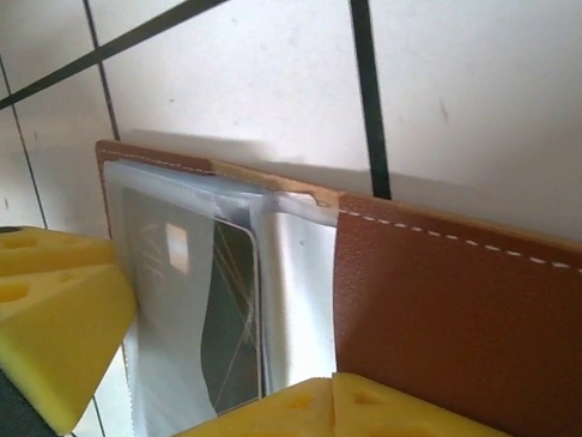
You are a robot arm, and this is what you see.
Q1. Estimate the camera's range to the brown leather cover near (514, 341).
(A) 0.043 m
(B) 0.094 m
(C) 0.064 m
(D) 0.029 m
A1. C

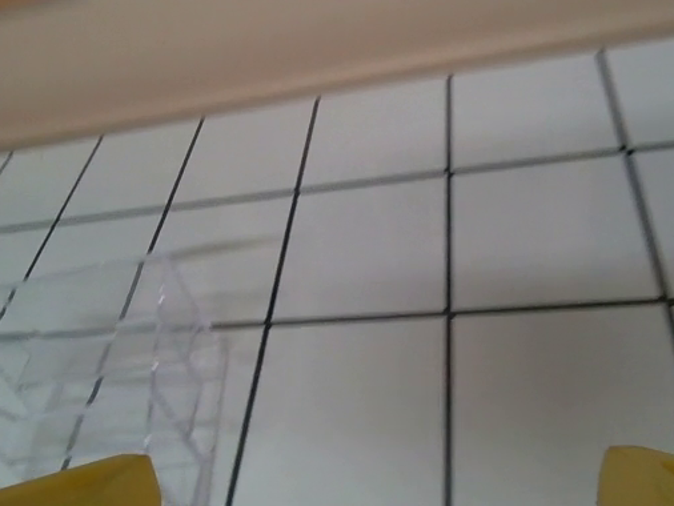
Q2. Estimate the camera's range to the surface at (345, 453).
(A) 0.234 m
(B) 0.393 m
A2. A

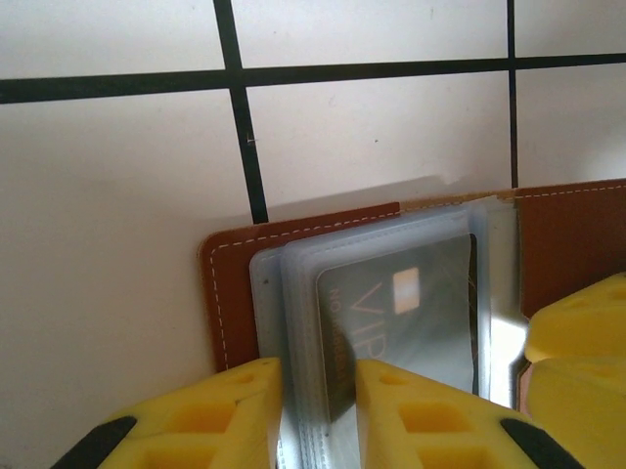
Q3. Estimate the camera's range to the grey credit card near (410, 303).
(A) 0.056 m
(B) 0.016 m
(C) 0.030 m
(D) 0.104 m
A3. D

